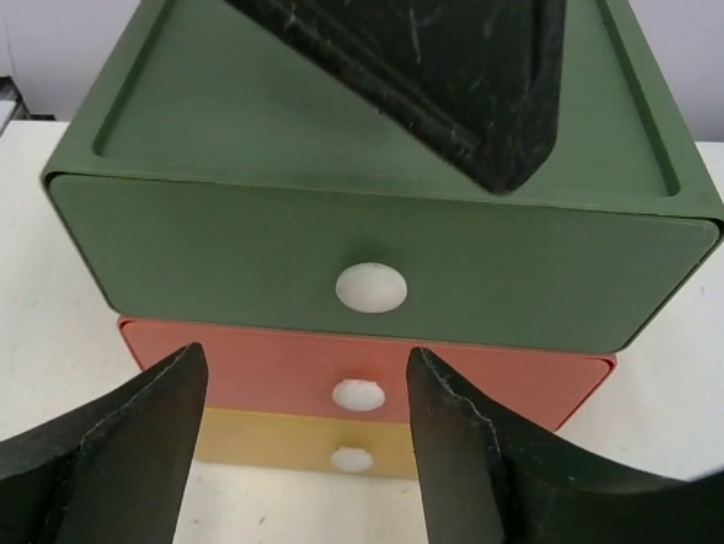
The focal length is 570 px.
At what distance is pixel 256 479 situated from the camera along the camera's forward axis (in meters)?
0.316

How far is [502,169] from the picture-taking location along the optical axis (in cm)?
9.3

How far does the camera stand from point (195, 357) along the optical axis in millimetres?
138

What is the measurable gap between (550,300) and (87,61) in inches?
19.89

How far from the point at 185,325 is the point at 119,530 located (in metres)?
0.130

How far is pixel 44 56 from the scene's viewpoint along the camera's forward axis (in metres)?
0.517

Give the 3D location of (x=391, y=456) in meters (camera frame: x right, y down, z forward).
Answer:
(0.016, 0.097, 0.298)

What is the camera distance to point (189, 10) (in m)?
0.215

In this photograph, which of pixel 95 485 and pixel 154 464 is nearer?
pixel 95 485

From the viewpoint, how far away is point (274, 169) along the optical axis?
162 mm

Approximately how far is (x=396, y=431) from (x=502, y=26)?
0.227 metres

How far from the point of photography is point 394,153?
16.9 cm

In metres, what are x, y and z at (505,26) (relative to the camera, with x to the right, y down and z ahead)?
(0.020, -0.034, 0.081)

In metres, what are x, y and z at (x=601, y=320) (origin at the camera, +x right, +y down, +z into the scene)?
(0.078, 0.016, 0.189)

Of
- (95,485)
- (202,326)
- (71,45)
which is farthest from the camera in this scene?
(71,45)

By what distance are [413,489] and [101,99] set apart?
0.832ft

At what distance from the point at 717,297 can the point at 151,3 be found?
41.1cm

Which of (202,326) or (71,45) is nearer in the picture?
(202,326)

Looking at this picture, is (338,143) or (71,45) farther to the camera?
(71,45)

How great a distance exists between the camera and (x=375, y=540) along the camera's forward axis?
30.0cm

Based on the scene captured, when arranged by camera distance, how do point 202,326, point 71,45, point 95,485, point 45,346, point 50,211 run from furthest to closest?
point 71,45, point 50,211, point 45,346, point 202,326, point 95,485

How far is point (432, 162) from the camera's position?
0.166 meters
